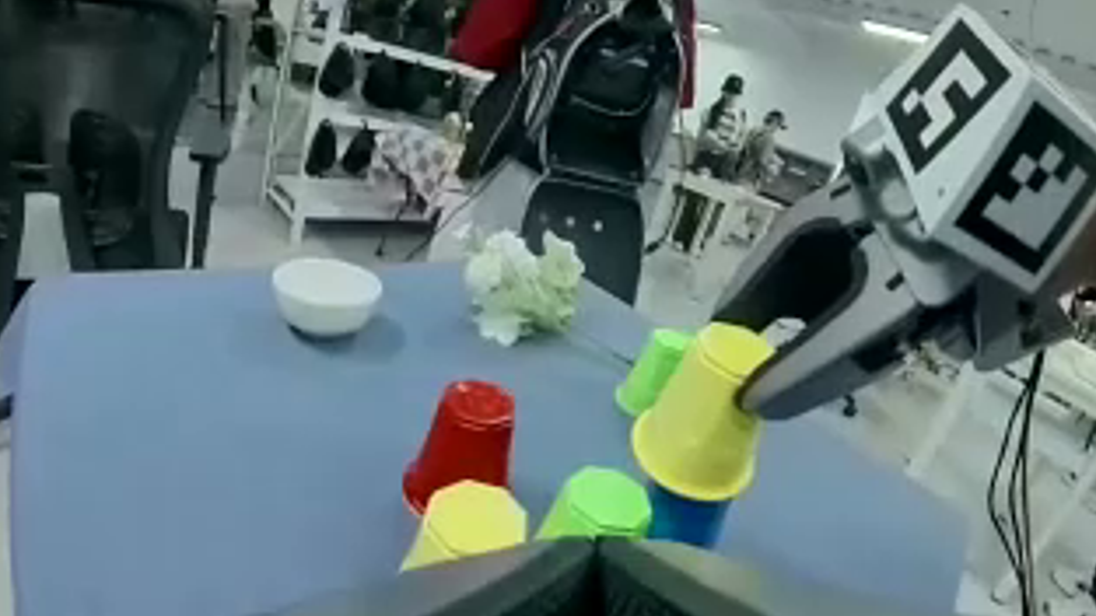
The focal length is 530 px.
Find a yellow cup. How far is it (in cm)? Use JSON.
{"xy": [691, 442], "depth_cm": 26.0}
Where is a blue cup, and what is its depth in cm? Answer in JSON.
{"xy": [677, 516], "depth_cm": 27.2}
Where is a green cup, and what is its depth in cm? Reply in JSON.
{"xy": [597, 505], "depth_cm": 26.4}
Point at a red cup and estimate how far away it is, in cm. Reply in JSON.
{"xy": [467, 449], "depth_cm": 30.4}
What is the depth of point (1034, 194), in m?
0.152
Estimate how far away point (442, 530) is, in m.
0.217
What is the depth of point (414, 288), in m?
0.622
